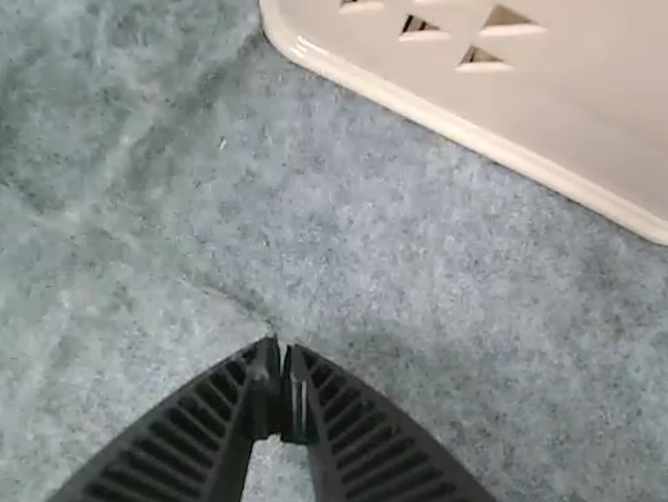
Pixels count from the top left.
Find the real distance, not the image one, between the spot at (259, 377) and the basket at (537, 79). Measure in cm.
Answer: They're about 8.5cm apart.
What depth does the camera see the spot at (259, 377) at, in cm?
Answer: Its depth is about 11.6cm.
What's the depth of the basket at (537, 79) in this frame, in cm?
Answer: Approximately 13.7cm.
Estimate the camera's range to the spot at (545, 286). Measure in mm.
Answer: Depth: 167mm.
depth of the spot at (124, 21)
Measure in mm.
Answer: Looks like 168mm.
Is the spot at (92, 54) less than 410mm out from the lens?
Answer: Yes
